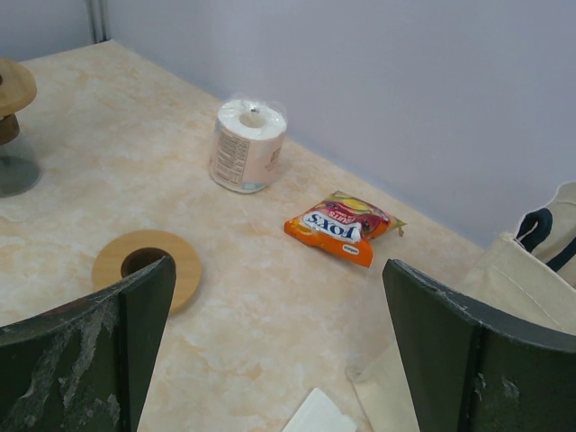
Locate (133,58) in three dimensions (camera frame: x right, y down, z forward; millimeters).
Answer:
(-339, -352, 769)

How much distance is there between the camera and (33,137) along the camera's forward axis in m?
0.537

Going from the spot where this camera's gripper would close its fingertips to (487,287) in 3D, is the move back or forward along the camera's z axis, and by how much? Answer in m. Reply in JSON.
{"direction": "forward", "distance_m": 0.112}

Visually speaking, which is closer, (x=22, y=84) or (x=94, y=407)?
(x=94, y=407)

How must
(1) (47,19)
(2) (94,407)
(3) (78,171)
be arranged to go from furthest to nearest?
(1) (47,19) → (3) (78,171) → (2) (94,407)

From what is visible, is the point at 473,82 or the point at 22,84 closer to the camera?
the point at 22,84

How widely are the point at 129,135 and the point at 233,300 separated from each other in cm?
35.2

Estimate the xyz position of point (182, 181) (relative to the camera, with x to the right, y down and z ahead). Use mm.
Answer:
(-167, -59, 558)

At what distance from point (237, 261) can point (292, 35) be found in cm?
40.6

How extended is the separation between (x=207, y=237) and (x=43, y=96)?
40.6 cm

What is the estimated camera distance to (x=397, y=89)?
0.577m

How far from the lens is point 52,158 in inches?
20.41

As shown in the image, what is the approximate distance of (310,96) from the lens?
659 mm

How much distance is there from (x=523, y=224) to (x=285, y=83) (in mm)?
507

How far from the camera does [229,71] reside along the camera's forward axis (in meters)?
0.711

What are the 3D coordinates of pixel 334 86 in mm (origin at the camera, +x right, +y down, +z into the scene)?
(83, -235, 626)

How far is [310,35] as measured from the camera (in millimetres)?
597

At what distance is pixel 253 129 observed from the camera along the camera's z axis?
1.688 ft

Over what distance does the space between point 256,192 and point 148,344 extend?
47.3 cm

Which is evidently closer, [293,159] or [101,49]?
[293,159]

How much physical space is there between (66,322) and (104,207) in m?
0.454

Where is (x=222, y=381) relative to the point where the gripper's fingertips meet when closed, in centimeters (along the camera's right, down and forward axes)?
(-6.6, 15.3, 22.6)

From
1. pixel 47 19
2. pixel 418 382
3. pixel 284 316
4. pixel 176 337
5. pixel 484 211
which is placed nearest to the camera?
pixel 418 382

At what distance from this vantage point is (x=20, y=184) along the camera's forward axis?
0.468 m

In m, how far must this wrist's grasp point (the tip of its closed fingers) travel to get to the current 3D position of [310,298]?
0.338

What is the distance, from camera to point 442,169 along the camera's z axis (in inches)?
24.17

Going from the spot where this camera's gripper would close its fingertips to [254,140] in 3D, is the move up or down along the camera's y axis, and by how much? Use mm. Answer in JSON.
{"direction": "up", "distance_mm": 130}
